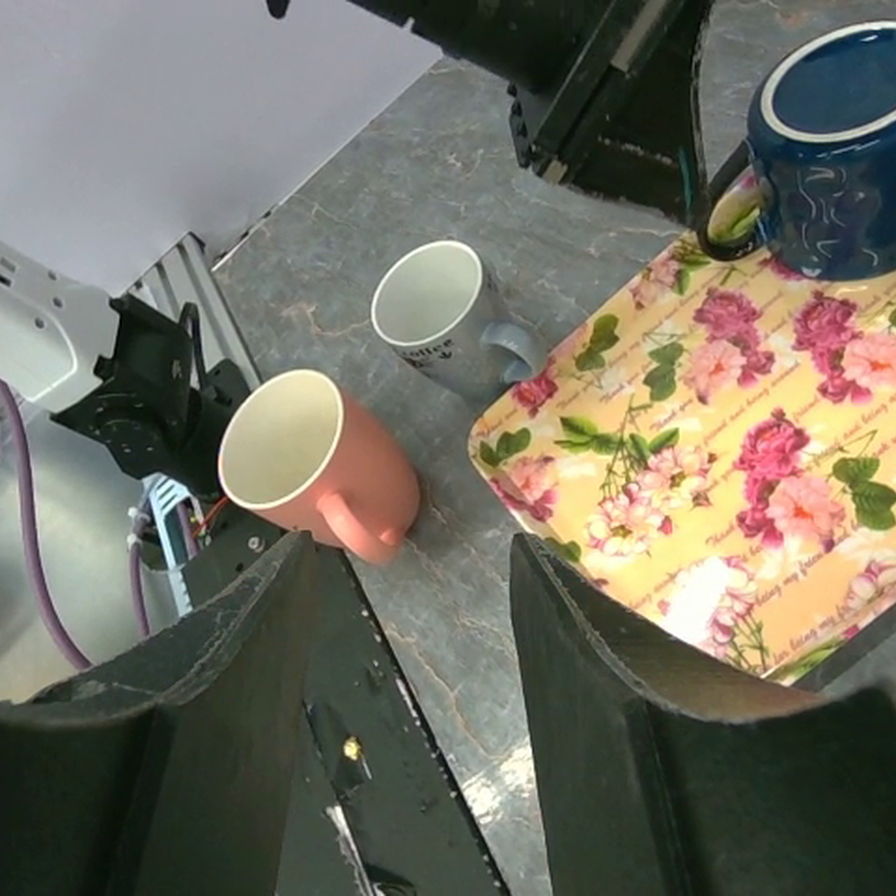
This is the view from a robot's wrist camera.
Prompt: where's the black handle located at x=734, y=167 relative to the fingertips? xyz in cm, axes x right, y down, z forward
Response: (17.8, -18.0, 26.0)

